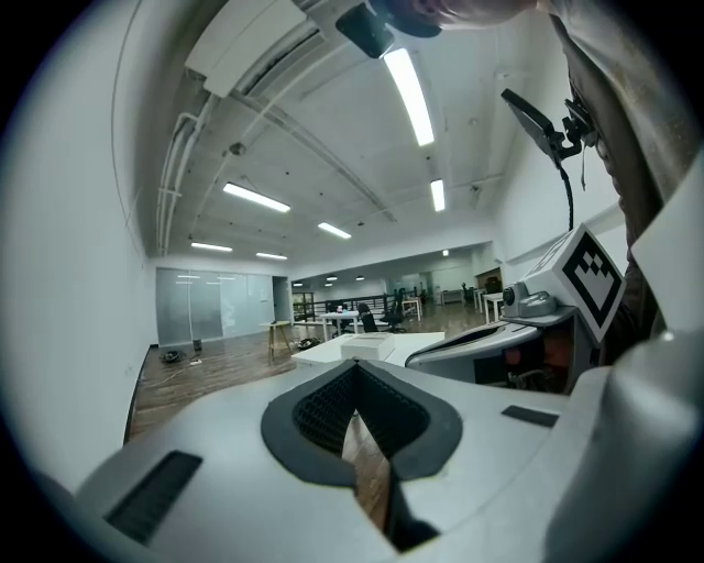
closest to lens, the spot at pixel <226, 233> or the spot at pixel <364, 152> ... the spot at pixel <364, 152>
depth at the spot at pixel <437, 286> ... 5.6 m
depth difference (the spot at pixel <443, 262> farther than the spot at pixel <442, 191>) ... 2.8 m
additional distance the spot at pixel <305, 324> beyond the spot at pixel <419, 220> ... 1.2 m
Euclidean the spot at pixel <437, 286>–the spot at pixel <442, 191> ... 3.7 m
Euclidean the spot at pixel <226, 233>–the spot at pixel <364, 152> ... 5.0 m
